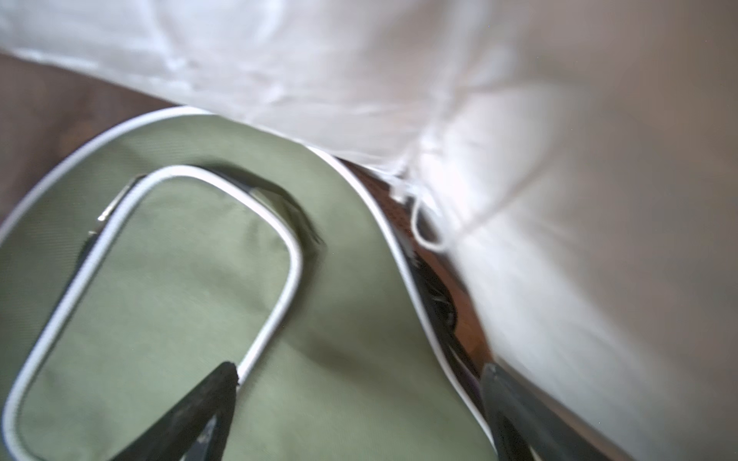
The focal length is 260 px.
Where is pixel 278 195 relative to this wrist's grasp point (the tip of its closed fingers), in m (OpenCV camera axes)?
(-0.042, -0.067, 0.040)

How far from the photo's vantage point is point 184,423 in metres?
0.07

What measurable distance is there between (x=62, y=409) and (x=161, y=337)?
2.18 inches

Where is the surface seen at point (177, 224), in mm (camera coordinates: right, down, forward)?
(-91, -2, 131)

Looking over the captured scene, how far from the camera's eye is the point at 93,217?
5.06 inches

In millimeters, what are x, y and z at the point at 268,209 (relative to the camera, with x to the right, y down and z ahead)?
(-44, -10, 130)

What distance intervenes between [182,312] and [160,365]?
0.03 m

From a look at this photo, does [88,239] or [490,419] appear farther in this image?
[88,239]

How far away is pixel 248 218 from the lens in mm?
134

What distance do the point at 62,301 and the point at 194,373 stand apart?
70mm

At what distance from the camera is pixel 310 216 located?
0.454ft

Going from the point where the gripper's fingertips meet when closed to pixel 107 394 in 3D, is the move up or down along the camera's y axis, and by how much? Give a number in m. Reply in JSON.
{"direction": "down", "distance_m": 0.024}

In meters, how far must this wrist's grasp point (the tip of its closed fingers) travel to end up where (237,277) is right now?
0.08

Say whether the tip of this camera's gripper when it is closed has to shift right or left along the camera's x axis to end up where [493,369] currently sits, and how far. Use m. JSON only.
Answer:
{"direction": "right", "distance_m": 0.048}

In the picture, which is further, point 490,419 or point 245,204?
point 245,204

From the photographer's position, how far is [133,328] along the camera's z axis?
12.5 cm

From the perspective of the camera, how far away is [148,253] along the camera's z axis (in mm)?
129

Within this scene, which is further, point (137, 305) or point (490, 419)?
point (137, 305)

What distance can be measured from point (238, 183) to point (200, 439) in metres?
0.10

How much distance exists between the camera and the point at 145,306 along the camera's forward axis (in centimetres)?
12.6

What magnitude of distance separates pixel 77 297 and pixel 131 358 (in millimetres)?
37

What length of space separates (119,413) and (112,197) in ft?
0.32

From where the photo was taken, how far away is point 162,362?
4.95 inches

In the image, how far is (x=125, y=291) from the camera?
126 millimetres

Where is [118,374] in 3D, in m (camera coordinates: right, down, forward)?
(-0.115, 0.065, 0.124)
